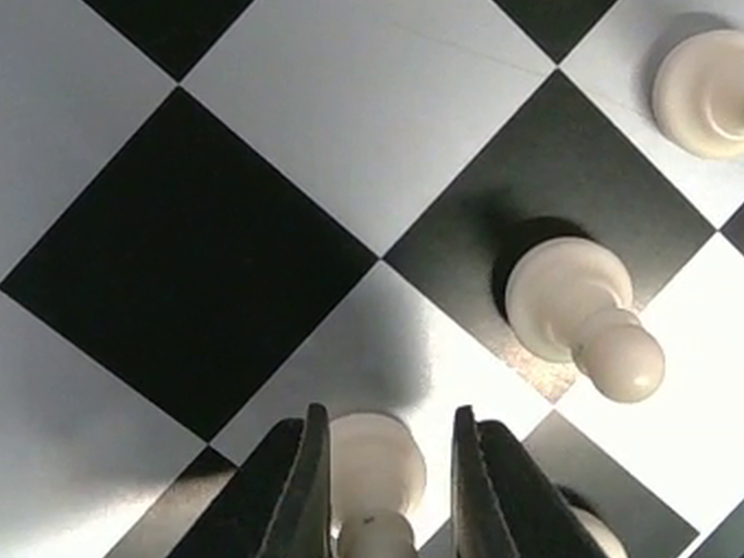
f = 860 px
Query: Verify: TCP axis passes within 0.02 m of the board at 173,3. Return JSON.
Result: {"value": false}
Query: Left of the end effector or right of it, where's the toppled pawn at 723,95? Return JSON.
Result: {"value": "right"}
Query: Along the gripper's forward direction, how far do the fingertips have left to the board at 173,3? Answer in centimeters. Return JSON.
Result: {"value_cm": 2.1}
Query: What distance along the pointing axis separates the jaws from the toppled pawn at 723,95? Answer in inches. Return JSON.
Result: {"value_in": 0.8}
